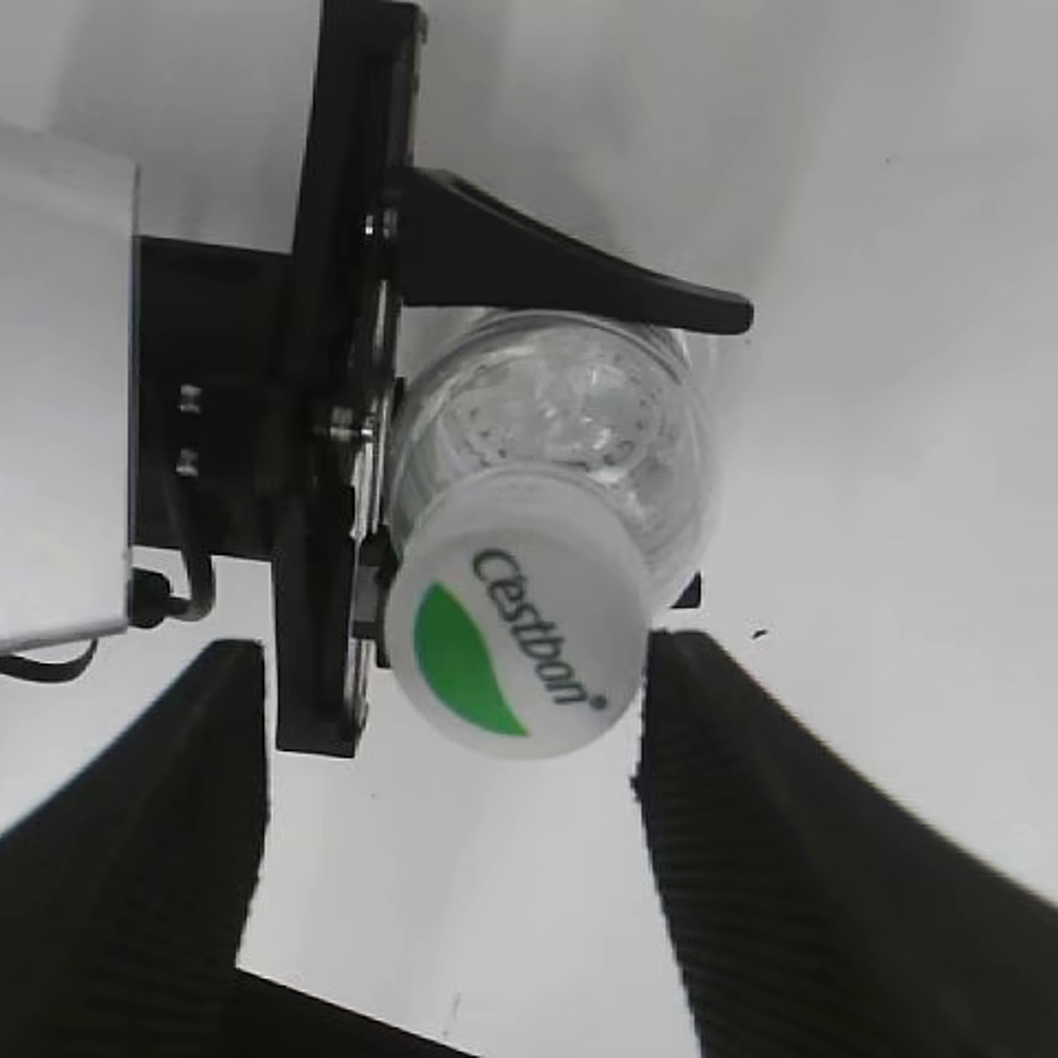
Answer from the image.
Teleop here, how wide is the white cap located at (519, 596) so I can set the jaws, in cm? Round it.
3 centimeters
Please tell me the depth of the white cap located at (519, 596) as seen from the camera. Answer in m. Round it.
0.12 meters
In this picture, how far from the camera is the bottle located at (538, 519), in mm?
123 millimeters
